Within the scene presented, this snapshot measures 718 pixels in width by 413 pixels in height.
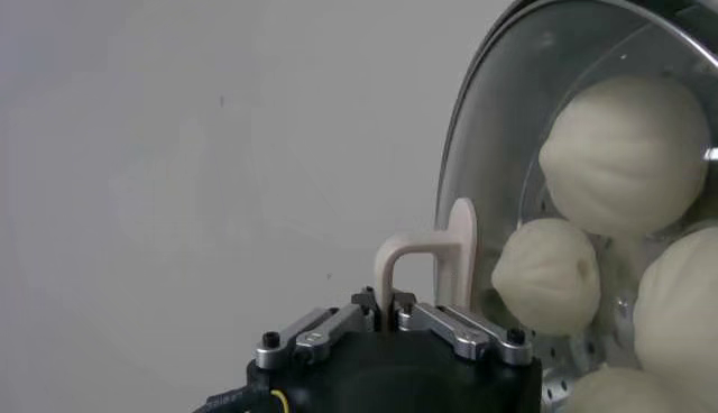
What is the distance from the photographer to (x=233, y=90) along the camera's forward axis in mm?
462

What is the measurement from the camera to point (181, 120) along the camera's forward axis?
0.464 metres

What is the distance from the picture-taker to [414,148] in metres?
0.477

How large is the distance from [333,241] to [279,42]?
0.261 m

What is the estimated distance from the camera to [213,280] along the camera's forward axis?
48.8cm

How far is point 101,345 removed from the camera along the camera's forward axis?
1.616ft

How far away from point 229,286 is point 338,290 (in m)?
0.145

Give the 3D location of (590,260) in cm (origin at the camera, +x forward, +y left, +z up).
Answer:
(24.3, -15.1, -3.4)

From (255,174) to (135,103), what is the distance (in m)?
0.173

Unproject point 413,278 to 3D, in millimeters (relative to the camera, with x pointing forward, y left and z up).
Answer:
(496, -68, -92)

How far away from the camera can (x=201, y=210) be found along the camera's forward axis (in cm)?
47.8

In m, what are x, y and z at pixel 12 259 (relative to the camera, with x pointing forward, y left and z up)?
(0.478, 0.458, -0.065)

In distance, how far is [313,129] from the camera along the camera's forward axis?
0.471m

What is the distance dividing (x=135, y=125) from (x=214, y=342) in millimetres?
302

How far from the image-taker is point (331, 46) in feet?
1.510

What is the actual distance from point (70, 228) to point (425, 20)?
20.89 inches

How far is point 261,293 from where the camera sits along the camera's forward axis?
1.611ft

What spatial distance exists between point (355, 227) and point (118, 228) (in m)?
0.310
